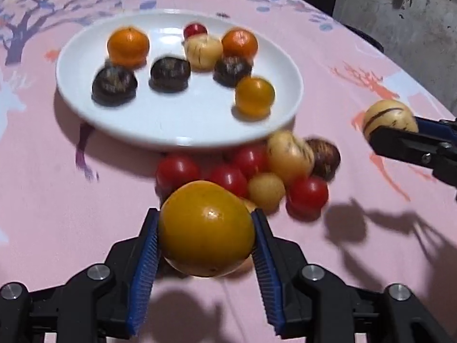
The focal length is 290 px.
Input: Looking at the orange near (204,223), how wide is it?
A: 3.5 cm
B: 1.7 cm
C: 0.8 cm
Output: A
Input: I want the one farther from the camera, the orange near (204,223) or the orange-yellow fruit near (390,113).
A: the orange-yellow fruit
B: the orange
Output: A
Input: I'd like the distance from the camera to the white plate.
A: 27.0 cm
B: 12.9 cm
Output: A
